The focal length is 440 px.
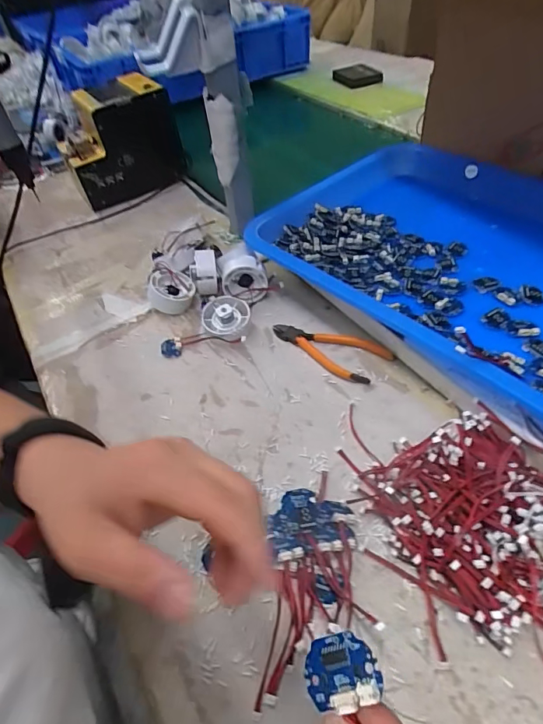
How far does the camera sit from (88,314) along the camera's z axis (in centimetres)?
57.4

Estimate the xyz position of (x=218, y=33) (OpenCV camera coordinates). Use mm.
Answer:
(-59, -360, 483)

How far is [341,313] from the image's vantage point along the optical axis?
51.7 centimetres

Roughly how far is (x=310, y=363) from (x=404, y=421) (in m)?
0.12

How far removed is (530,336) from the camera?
41.3cm

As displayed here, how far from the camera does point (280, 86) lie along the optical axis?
47.25 inches

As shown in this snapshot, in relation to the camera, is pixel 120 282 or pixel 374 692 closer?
pixel 374 692

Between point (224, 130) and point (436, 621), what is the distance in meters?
0.55

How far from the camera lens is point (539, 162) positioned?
0.55 metres

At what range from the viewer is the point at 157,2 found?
1.35 metres

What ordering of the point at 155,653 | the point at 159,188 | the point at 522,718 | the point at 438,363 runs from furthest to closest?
the point at 159,188 > the point at 438,363 > the point at 155,653 > the point at 522,718

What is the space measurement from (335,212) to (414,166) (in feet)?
0.49

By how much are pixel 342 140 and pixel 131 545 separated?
1.04 meters

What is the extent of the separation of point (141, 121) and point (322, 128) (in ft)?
1.57

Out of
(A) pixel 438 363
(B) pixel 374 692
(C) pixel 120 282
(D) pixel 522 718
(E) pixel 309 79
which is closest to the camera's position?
(B) pixel 374 692

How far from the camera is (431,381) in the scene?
0.42 meters

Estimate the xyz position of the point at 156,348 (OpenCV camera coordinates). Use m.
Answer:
(-0.133, -0.016, 0.510)

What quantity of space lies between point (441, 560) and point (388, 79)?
3.870 ft

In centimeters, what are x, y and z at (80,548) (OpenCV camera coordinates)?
(-7.5, 7.4, 17.4)

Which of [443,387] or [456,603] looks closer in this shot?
[456,603]

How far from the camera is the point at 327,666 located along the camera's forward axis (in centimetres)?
15.8

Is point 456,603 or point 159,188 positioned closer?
point 456,603

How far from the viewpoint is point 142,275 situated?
24.48 inches
